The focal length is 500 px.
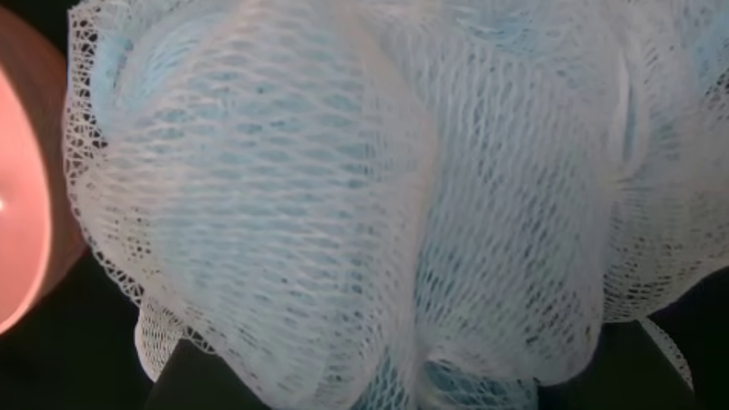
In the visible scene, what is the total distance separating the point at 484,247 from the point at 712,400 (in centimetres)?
19.7

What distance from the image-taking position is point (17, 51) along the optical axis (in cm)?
17.0

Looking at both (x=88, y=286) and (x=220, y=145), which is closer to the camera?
(x=220, y=145)

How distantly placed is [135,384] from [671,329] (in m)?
0.273

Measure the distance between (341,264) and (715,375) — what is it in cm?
20.9

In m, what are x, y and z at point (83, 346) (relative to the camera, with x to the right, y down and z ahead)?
(-0.160, 0.081, 0.282)

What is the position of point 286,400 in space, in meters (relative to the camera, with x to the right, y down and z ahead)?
(-0.013, 0.032, 0.083)

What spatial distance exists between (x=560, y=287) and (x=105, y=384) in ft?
0.945

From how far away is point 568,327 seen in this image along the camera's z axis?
8.6 centimetres

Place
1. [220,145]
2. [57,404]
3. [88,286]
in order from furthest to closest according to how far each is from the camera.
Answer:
[57,404] > [88,286] > [220,145]

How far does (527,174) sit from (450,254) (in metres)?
0.018

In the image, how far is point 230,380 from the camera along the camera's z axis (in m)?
0.084

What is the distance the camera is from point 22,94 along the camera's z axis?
161mm

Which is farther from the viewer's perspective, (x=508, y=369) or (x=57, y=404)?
(x=57, y=404)

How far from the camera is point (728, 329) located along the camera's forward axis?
20.4cm

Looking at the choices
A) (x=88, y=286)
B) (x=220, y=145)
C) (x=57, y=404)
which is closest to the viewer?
(x=220, y=145)

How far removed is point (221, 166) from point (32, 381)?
0.306 m

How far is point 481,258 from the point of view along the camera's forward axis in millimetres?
83

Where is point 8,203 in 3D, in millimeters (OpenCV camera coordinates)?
(-180, -1, 247)

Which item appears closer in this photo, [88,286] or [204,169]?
[204,169]

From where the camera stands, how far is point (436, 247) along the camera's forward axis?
8.2 centimetres

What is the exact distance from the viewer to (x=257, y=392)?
84 mm

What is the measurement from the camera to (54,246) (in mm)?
177
